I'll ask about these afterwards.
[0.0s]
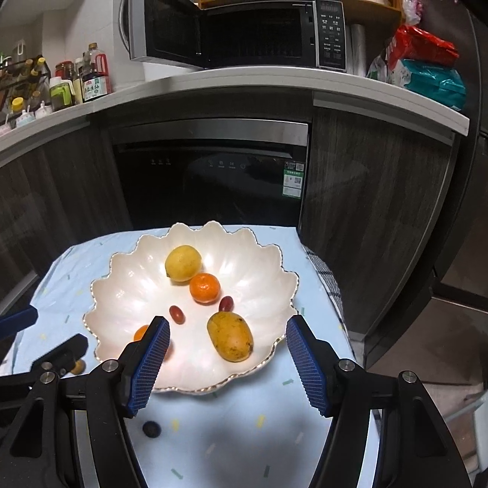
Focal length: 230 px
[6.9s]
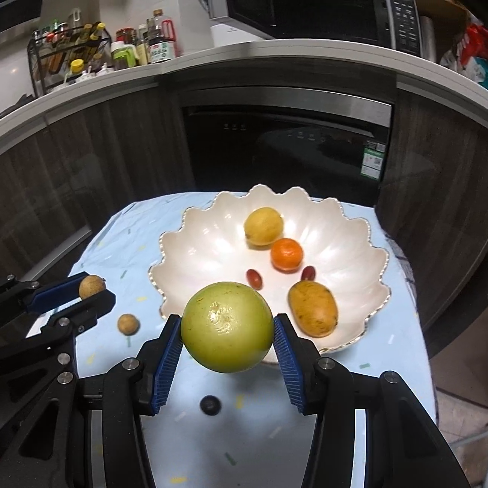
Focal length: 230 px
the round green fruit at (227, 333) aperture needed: 0.044m.
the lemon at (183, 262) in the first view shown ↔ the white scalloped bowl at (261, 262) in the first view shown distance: 0.117m.
